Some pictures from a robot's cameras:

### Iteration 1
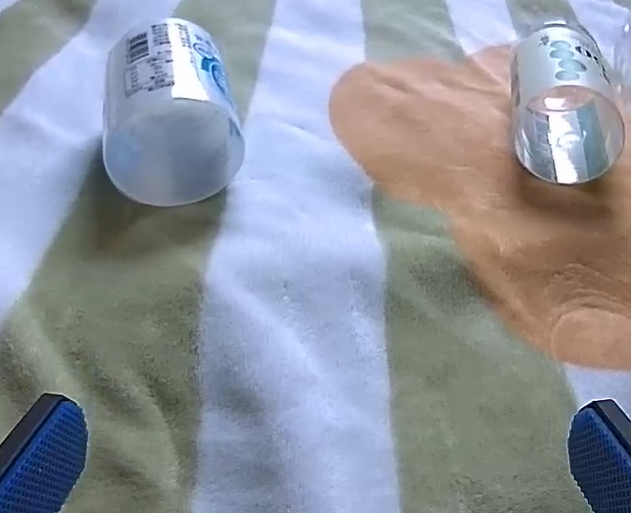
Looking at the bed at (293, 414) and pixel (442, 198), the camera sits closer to the bed at (293, 414).
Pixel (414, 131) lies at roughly 30.7 cm from the camera.
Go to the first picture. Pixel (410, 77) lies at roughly 35.4 cm from the camera.

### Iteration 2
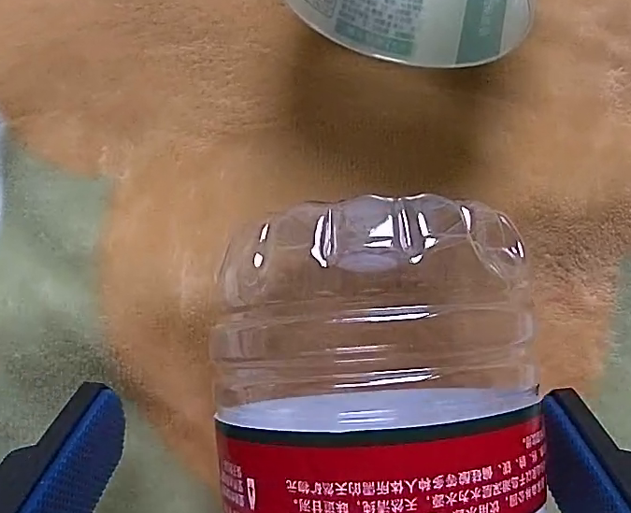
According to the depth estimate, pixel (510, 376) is 8.3 cm from the camera.

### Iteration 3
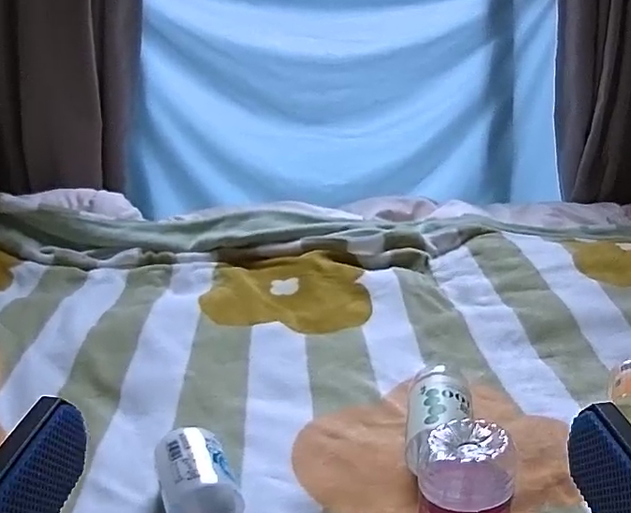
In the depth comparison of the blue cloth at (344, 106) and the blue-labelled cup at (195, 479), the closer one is the blue-labelled cup.
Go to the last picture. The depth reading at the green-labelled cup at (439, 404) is 47.8 cm.
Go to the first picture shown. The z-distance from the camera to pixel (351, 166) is 27.8 cm.
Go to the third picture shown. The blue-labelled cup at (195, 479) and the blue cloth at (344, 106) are 109.3 cm apart.
